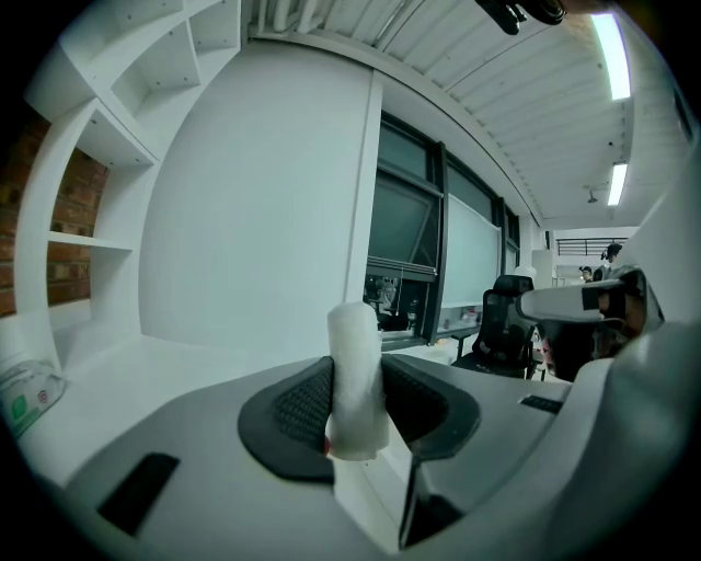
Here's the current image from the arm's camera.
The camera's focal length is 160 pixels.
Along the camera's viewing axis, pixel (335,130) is 70.6 centimeters out.
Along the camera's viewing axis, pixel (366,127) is 76.8 centimeters out.
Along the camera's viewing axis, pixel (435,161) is 138.4 centimeters out.
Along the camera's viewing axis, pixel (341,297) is 79.0 centimeters out.
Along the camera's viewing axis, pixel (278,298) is 67.1 centimeters out.
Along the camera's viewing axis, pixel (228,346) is 59.0 centimeters out.
